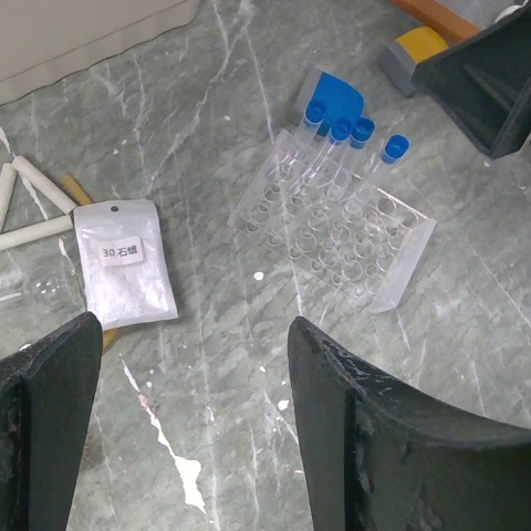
> To make the centring error on the white packet seen at <127, 288> worse, should the camera be rotated left or right?
right
> Which side edge, right or left, would the white packet seen at <127, 288> leave the frame through if it took the shortest horizontal path out?
left
